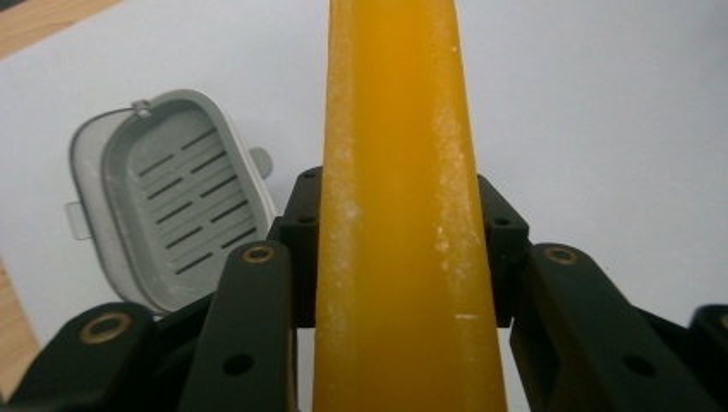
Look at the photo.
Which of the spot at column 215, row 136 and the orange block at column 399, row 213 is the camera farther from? Between the spot at column 215, row 136 and the orange block at column 399, row 213, the object deeper in the scene is the spot at column 215, row 136.
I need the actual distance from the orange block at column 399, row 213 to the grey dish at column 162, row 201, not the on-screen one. The distance of the orange block at column 399, row 213 from the grey dish at column 162, row 201 is about 19.0 centimeters.
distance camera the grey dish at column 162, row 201 From the lens, the grey dish at column 162, row 201 is about 21.8 centimeters away.
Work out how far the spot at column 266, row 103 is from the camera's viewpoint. In this image, the depth of the spot at column 266, row 103 is roughly 26.7 centimeters.
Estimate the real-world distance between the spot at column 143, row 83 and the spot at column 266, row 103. The actual distance between the spot at column 143, row 83 and the spot at column 266, row 103 is close to 9.2 centimeters.
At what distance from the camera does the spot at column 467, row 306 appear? Along the camera's viewing axis, the spot at column 467, row 306 is 6.9 centimeters out.
